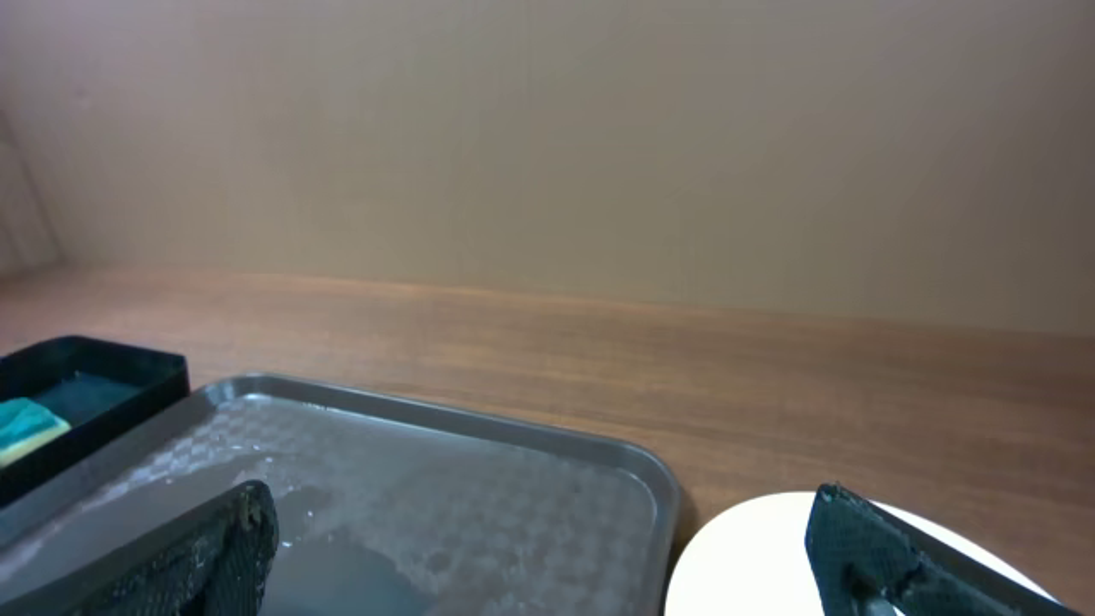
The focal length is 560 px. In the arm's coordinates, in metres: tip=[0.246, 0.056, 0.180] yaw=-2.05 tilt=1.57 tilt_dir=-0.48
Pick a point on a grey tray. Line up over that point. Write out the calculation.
Grey tray: at (457, 512)
Spot straight below the gripper: below the picture
Gap right in the picture: about -0.062 m
Gap up in the picture: about 0.191 m
Picture right, in the arm's axes = (cos(yaw), sin(yaw)) = (cos(-2.05), sin(-2.05)) = (-0.461, -0.887)
Picture up, in the arm's axes = (-sin(yaw), cos(yaw)) = (0.887, -0.461)
Move = gap right * picture right + gap up * picture up = -0.062 * (-0.461, -0.887) + 0.191 * (0.887, -0.461) = (0.198, -0.033) m
Target = tip + move = (0.246, 0.056) + (0.198, -0.033) = (0.444, 0.023) m
Distance to move = sqrt(0.198^2 + (-0.033)^2) = 0.201 m
Lined up before moving (within 0.02 m)? 0.201 >= 0.02, so no
